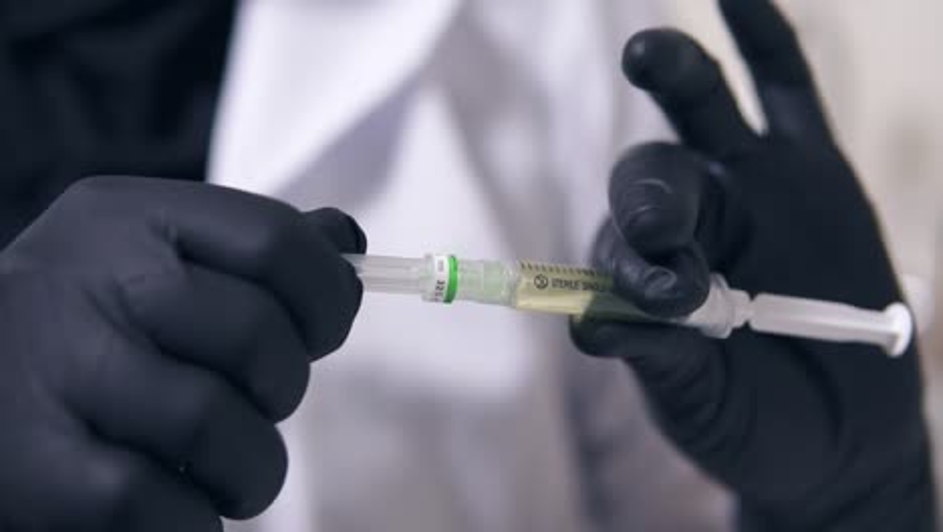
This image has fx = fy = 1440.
[request] I need the depth offset of point column 428, row 101 relative to point column 87, row 395, please. Answer in inches.
[reply] ~5.1 inches
[request] The syringe is less than 20 inches from camera, true?
[reply] Yes
[request] the depth at point column 138, row 105 in inches?
[reply] ~17.1 inches
[request] How far does the camera sit from point column 718, row 458 in inches?
[reply] ~14.9 inches
[request] Calculate the distance from point column 718, row 458 to the syringe at pixel column 611, row 307. Answer in inches.
[reply] ~2.7 inches
[request] What's the as-the-crow-flies distance from point column 138, row 105 to point column 428, row 101 in inches?
[reply] ~3.5 inches
